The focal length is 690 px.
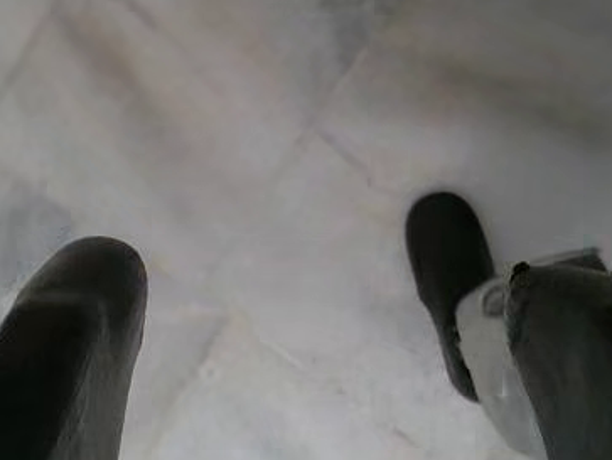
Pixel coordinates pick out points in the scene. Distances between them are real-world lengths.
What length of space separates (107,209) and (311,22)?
0.266 m

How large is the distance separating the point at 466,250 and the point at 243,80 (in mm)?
256

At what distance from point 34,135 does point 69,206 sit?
7.9 cm

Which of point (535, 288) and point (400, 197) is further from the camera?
point (400, 197)

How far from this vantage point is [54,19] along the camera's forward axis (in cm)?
65.3

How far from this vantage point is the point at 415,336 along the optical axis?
25.97 inches

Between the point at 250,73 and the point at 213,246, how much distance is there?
0.169 m

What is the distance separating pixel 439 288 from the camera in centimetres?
60.3

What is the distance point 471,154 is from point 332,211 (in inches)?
5.37

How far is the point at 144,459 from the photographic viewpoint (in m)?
0.695

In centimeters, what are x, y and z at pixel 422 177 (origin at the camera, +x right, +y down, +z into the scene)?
(10.6, -4.8, 64.3)

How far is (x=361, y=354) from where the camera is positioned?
2.183 ft

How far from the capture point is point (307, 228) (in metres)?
0.657

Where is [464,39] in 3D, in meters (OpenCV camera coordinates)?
(0.142, -0.172, 0.627)

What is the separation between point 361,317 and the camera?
0.662 m

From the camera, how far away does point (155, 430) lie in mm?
691

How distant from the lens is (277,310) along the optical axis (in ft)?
2.190

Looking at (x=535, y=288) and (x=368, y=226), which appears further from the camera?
(x=368, y=226)

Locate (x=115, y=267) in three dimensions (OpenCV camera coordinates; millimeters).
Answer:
(-25, 5, 89)

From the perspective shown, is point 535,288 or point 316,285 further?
point 316,285

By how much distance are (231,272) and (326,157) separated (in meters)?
0.143
